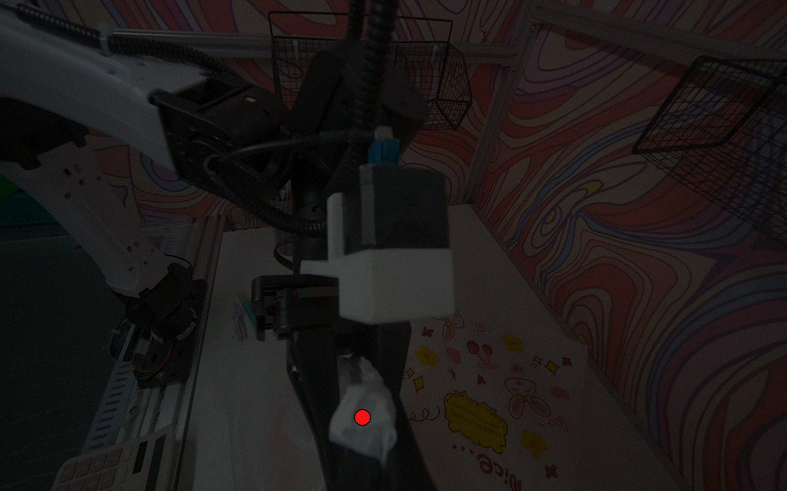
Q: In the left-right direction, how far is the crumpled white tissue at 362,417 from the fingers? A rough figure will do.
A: 5 mm left
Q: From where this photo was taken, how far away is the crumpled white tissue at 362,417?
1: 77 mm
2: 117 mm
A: 1
